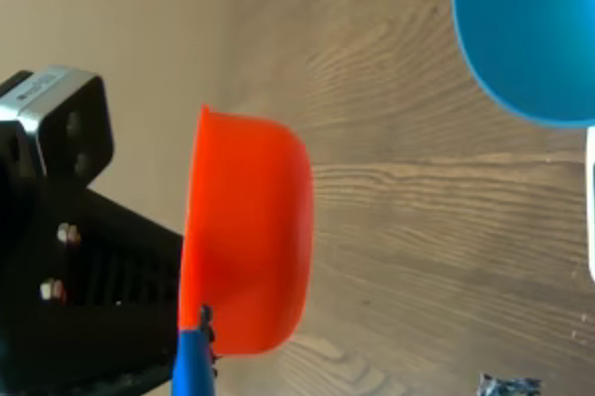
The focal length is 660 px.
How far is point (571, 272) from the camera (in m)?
0.336
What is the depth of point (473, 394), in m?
0.395
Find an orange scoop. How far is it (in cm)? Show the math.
Position in the image: (248, 238)
Opposite edges: (236, 354), (261, 118)
Apparent size = sqrt((261 - 236)^2 + (354 - 118)^2) = 237 px
Actual size ≈ 5.5 cm
Distance from the camera = focal length * actual size / apparent size = 660 * 5.5 / 237 = 15.3 cm
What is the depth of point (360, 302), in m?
0.534
